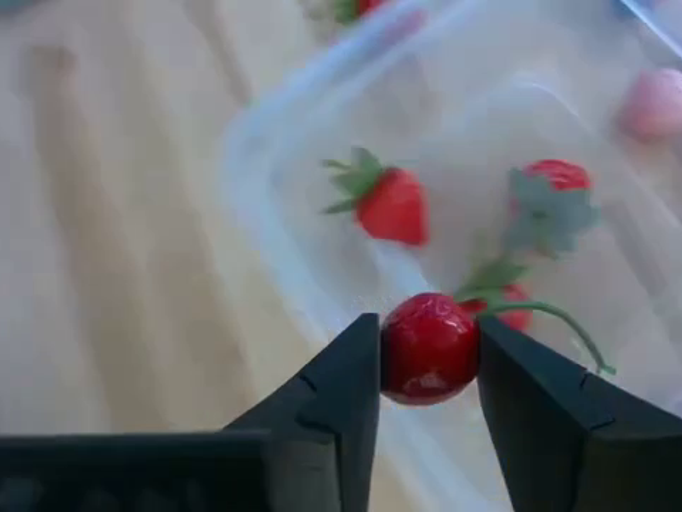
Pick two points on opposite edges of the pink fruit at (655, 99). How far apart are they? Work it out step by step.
Real size ≈ 3.1 cm
Endpoints: (650, 72), (662, 137)
Apparent size = sqrt((662 - 650)^2 + (137 - 72)^2) = 66 px
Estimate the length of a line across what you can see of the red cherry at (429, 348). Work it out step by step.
Real size ≈ 2.4 cm
Endpoints: (429, 293), (429, 404)
Apparent size = 404 - 293 = 111 px
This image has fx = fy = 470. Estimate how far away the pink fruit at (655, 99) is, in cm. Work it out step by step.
Distance = focal length * real size / apparent size = 470 * 3.1 / 66 = 22.1 cm
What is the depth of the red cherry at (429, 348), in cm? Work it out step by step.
Distance = focal length * real size / apparent size = 470 * 2.4 / 111 = 10.2 cm
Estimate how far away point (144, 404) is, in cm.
22.1
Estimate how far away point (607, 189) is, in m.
0.210
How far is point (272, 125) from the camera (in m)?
0.239
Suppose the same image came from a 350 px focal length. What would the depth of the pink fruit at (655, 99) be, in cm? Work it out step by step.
Distance = focal length * real size / apparent size = 350 * 3.1 / 66 = 16.4 cm
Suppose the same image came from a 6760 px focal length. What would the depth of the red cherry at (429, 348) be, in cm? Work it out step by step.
Distance = focal length * real size / apparent size = 6760 * 2.4 / 111 = 146.2 cm
